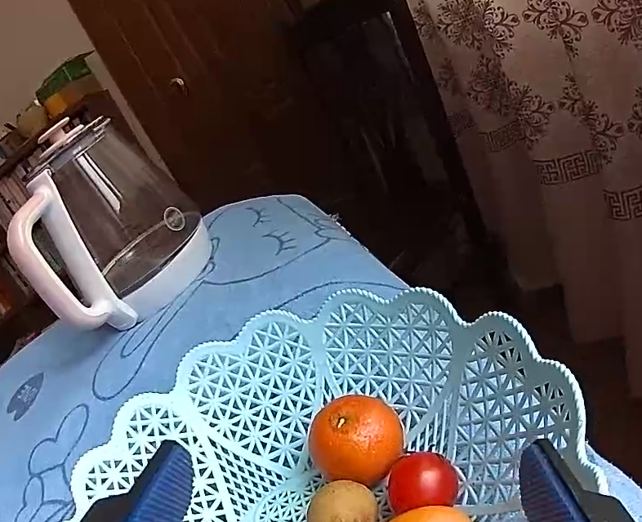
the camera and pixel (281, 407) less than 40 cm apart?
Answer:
Yes.
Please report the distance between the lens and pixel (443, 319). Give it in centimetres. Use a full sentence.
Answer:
The range from the camera to pixel (443, 319) is 19.8 cm.
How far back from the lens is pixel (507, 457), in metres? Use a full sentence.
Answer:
The distance from the camera to pixel (507, 457) is 0.159 m.
